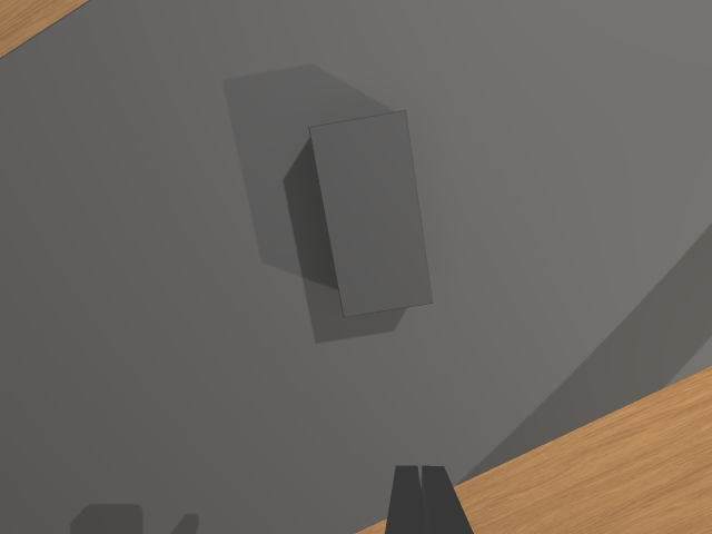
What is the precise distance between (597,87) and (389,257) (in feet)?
0.72

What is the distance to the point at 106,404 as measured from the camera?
0.49 metres

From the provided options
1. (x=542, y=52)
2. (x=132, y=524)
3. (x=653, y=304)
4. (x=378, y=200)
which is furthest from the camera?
(x=132, y=524)

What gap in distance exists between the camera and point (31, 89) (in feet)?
1.39

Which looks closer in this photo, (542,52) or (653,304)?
(542,52)

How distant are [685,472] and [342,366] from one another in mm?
1235

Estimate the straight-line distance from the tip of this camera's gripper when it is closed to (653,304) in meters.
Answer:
0.44

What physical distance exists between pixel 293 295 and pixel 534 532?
120.5cm

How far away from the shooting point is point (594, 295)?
46.4 centimetres

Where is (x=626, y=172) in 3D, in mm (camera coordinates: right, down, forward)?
(224, -78, 439)

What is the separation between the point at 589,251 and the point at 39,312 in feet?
1.58

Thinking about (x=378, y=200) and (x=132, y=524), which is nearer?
(x=378, y=200)

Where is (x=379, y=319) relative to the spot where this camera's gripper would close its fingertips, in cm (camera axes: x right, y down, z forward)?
(0.9, 0.4, 36.6)

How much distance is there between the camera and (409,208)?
1.246 ft

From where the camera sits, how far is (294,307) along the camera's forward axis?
46.7 cm

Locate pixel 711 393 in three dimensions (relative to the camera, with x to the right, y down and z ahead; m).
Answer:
(0.840, 0.298, 1.250)

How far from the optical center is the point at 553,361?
1.572 ft

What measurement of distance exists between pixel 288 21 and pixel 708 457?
56.20 inches

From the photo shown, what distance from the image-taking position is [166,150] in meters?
0.43

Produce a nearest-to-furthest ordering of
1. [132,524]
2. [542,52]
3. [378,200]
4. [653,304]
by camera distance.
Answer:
[378,200] → [542,52] → [653,304] → [132,524]

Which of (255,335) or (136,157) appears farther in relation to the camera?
(255,335)

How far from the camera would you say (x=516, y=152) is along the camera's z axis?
435 mm

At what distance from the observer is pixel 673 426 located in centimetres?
127.1

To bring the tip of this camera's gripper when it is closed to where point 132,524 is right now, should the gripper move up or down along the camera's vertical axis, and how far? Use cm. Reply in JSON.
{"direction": "down", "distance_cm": 21.1}

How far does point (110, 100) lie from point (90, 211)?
9.4cm

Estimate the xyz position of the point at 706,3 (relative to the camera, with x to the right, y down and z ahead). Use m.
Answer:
(0.270, -0.203, 0.408)

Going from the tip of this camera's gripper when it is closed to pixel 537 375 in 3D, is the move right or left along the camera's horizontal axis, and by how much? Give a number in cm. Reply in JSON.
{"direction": "right", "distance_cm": 15.3}
